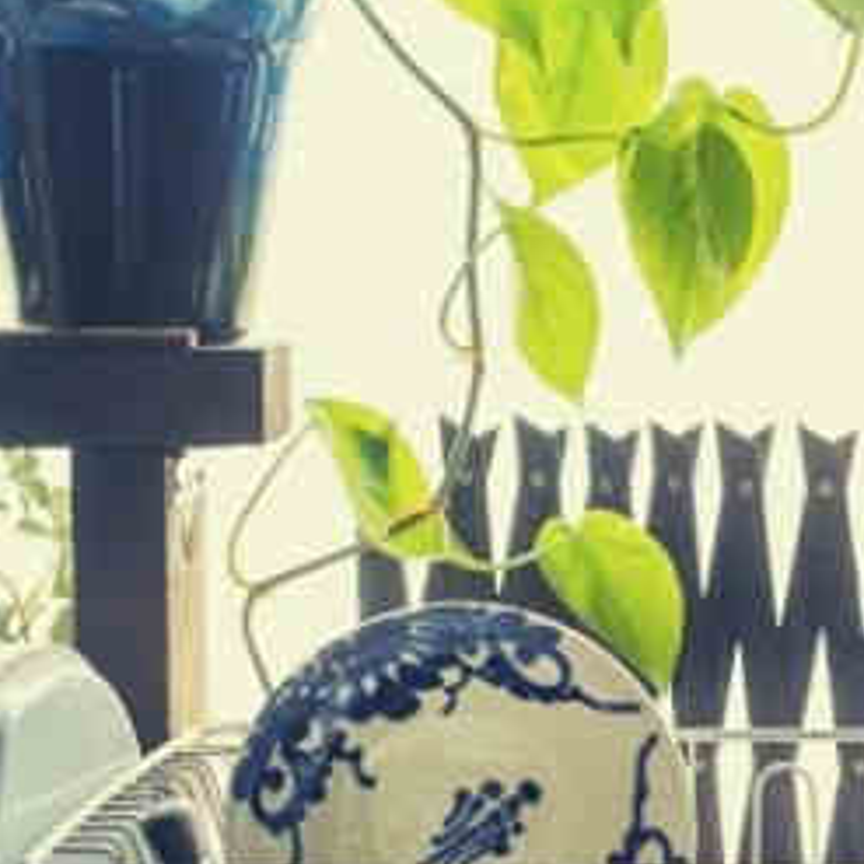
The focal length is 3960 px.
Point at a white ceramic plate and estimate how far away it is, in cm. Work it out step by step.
Pixel: (459, 757)
Endpoints: (232, 771), (676, 750)
Size in the image = √((676 − 232)² + (771 − 750)²) = 444 px
Physical size ≈ 17.5 cm
Distance from the camera = focal length × physical size / size in the image = 3960 × 17.5 / 444 = 156.1 cm
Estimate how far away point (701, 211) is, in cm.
147.9
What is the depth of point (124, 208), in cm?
152.4
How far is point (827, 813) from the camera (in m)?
1.77
